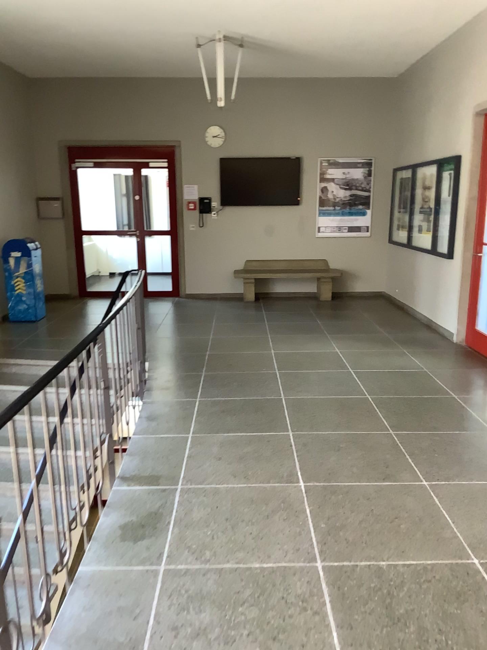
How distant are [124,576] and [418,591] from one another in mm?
1218

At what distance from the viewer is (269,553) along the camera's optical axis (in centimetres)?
242

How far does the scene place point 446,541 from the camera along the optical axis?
249 centimetres

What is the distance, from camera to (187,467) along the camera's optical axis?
10.7 feet

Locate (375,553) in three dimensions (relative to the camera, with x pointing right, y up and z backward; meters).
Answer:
(0.60, -1.05, -2.41)

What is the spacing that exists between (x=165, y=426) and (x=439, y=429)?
1.90m

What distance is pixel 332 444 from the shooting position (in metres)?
3.49

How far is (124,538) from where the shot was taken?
8.40ft

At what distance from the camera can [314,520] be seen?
267 cm

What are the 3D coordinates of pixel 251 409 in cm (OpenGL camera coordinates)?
(7, -70, -414)

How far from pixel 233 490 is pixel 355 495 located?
0.66m

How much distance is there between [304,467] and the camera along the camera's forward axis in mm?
3199

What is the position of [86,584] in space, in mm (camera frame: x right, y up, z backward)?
(-649, -1105, -2240)

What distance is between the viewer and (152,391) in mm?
4547

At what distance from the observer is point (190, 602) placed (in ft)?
7.03
